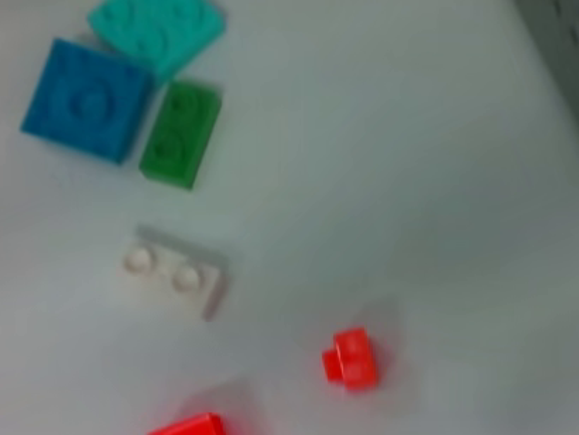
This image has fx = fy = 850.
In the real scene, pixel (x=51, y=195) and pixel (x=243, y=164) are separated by 6.1 centimetres, point to point.
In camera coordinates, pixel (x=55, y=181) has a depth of 27.7 centimetres.
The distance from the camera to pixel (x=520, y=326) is 25.0 centimetres.
